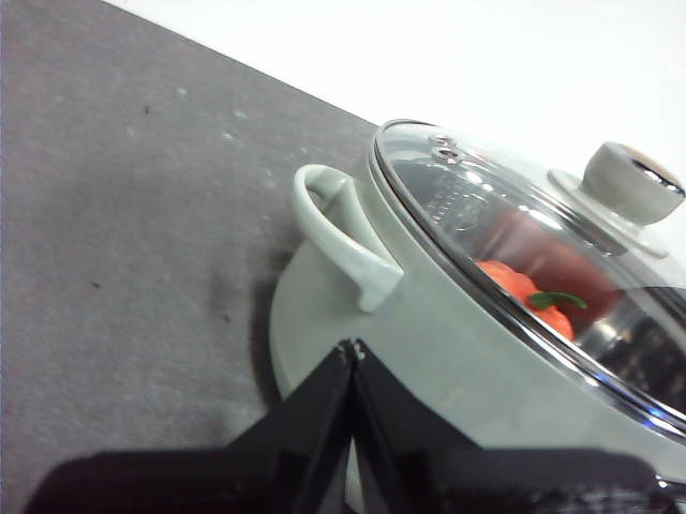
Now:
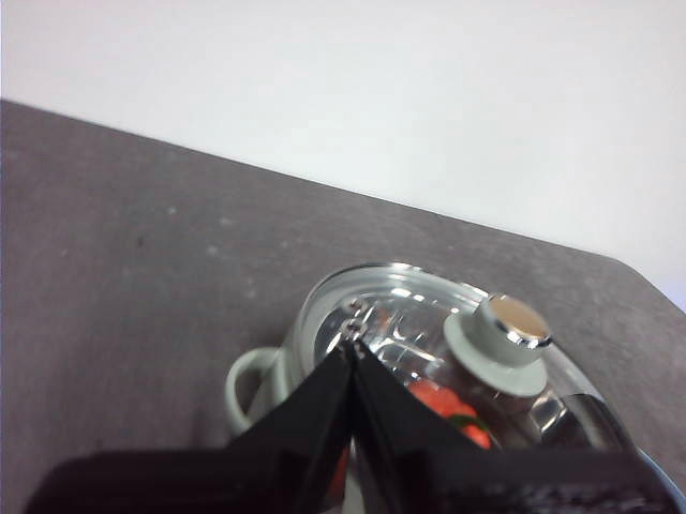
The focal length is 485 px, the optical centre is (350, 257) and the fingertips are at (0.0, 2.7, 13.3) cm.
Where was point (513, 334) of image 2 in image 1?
[651, 172]
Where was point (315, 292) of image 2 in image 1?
[384, 132]
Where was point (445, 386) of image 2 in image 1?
[519, 270]
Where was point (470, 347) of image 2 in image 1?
[586, 193]
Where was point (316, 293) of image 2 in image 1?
[386, 133]
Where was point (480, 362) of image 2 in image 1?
[603, 207]
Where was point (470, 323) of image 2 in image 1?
[590, 163]
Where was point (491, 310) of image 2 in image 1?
[618, 147]
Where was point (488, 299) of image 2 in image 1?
[609, 141]
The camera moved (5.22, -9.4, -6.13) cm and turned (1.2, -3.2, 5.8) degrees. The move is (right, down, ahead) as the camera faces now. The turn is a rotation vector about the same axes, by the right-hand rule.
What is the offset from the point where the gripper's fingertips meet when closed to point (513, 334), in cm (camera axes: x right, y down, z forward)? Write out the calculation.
In image 1: (651, 172)
Lens distortion: small
Corrected for the turn = (651, 172) rotated by (-1.2, 3.2, -5.8) degrees = (678, 147)
Parallax in y = 147 - 334 = -187 px
Pixels from centre = 147 - 257 = -110 px
Depth = (focal length × move down - pixels from centre × move ahead) / parallax = (485 × (-9.4) - (-110) × (-6.13)) / (-187) = (-4559 - 674.3) / (-187) = -5233.3 / (-187) = 28.0 cm
Right of the camera = (x - centre x) × depth / focal length = (513 - 350) × 28.0 / 485 = 9.4 cm
Down from the camera = (y - centre y) × depth / focal length = (334 - 257) × 28.0 / 485 = 4.4 cm
From the fingertips = (right, down, depth) - fingertips = (9.4, 4.4, 28.0) - (0.0, 2.7, 13.3) = (9.4, 1.7, 14.7) cm
Is that point where the fingertips would close? no
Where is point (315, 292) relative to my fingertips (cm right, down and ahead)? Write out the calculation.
In image 1: (384, 132)
Lens distortion: small
Corrected for the turn = (384, 132) rotated by (-1.2, 3.2, -5.8) degrees = (399, 138)
Parallax in y = 138 - 292 = -154 px
Pixels from centre = 138 - 257 = -119 px
Depth = (focal length × move down - pixels from centre × move ahead) / parallax = (485 × (-9.4) - (-119) × (-6.13)) / (-154) = (-4559 - 729.47) / (-154) = -5288.47 / (-154) = 34.3 cm
Right of the camera = (x - centre x) × depth / focal length = (315 - 350) × 34.3 / 485 = -2.5 cm
Down from the camera = (y - centre y) × depth / focal length = (292 - 257) × 34.3 / 485 = 2.5 cm
From the fingertips = (right, down, depth) - fingertips = (-2.5, 2.5, 34.3) - (0.0, 2.7, 13.3) = (-2.5, -0.2, 21.0) cm
Is that point where the fingertips would close? no
